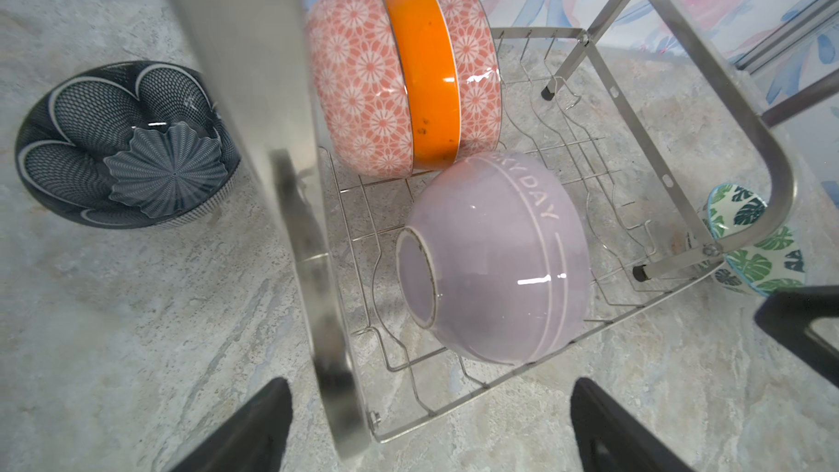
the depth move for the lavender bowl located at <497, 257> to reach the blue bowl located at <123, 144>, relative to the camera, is farther
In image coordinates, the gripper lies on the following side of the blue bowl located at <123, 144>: right.
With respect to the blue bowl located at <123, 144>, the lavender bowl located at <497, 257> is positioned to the right in the frame.
